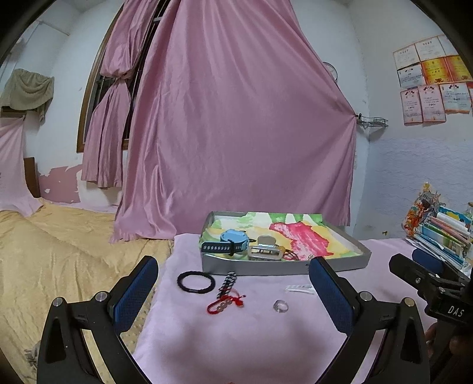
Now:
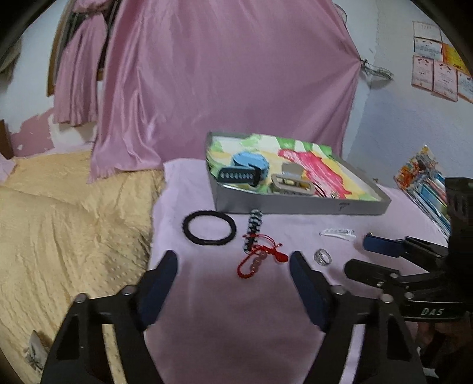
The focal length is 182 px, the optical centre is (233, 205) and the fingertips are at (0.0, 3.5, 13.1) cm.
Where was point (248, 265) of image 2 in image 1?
[216, 306]
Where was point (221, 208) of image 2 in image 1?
[207, 270]
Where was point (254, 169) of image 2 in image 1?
[230, 243]
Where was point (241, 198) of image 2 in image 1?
[220, 263]
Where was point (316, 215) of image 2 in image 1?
[285, 276]
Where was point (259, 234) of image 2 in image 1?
[230, 289]
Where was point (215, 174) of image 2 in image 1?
[200, 247]
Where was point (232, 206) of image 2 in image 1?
[215, 269]
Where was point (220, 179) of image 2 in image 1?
[203, 250]
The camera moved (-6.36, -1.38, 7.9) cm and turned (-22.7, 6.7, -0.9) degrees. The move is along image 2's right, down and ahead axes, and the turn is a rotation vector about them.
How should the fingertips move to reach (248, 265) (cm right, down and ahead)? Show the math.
Same point in image 1: (216, 306)
Lens distortion: noticeable, but triangulation still works here
Without the rotation = (216, 306) rotated by (22.7, -6.7, 0.9) degrees = (196, 226)
Shift in x = 196 - 248 = -52 px
Pixels from centre = 196 - 233 = -37 px
Depth = (focal length * move right - pixels from centre * move ahead) / shift = (182 * (-6.36) - (-37) * 7.9) / (-52) = (-1157.52 - (-292.3)) / (-52) = -865.22 / (-52) = 16.6 cm
Right of the camera ≈ 1.4 cm
Down from the camera ≈ 5.7 cm
From the fingertips = (right, down, depth) - fingertips = (1.4, 5.7, 16.6) - (0.0, 3.5, 13.1) = (1.4, 2.2, 3.5) cm
Would closing now pinch that exact spot? no
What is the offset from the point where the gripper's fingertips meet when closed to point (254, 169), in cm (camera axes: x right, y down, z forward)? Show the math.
Same point in image 1: (230, 243)
Lens distortion: small
Without the rotation = (230, 243) rotated by (22.7, -6.7, 0.9) degrees = (208, 170)
Shift in x = 208 - 254 = -46 px
Pixels from centre = 208 - 233 = -25 px
Depth = (focal length * move right - pixels from centre * move ahead) / shift = (182 * (-6.36) - (-25) * 7.9) / (-46) = (-1157.52 - (-197.5)) / (-46) = -960.02 / (-46) = 20.9 cm
Right of the camera = (x - centre x) * depth / focal length = (254 - 233) * 20.9 / 182 = 2.4 cm
Down from the camera = (y - centre y) * depth / focal length = (169 - 205) * 20.9 / 182 = -4.1 cm
From the fingertips = (right, down, depth) - fingertips = (2.4, -4.1, 20.9) - (0.0, 3.5, 13.1) = (2.4, -7.6, 7.8) cm
Would closing now pinch that exact spot? no
